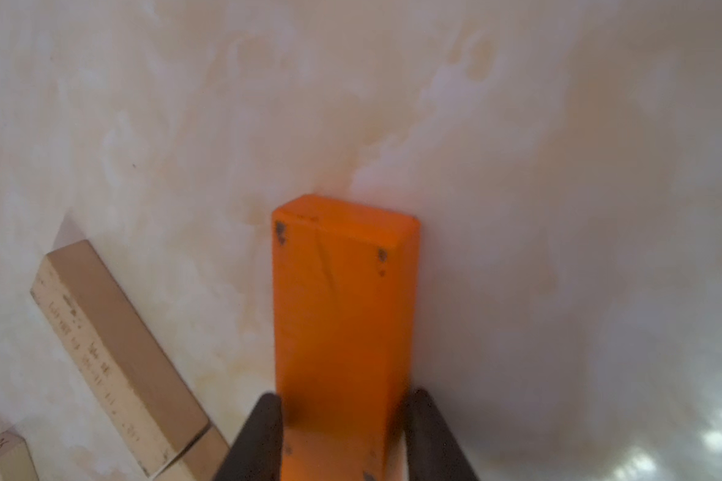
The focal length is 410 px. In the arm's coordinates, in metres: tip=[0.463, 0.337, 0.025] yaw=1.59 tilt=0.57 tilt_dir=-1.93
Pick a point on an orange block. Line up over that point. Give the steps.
Orange block: pixel (344, 317)
Where the gripper would land: (340, 417)
Offset right in the picture ≈ 0.005 m
Offset up in the picture ≈ 0.029 m
Picture right, in the arm's axes = (cos(yaw), sin(yaw)) = (cos(1.59), sin(1.59)) = (-0.019, 1.000)
Picture up, in the arm's axes = (-sin(yaw), cos(yaw)) = (-1.000, -0.019)
Move = offset right · picture right + offset up · picture up = 0.005 · (-0.019, 1.000) + 0.029 · (-1.000, -0.019) = (-0.029, 0.004) m
New position = tip + move = (0.463, 0.337) + (-0.029, 0.004) = (0.434, 0.341) m
Length of the move = √((-0.029)² + 0.004²) = 0.029 m
Already lined up (within 0.02 m)? 0.029 ≥ 0.02, so no
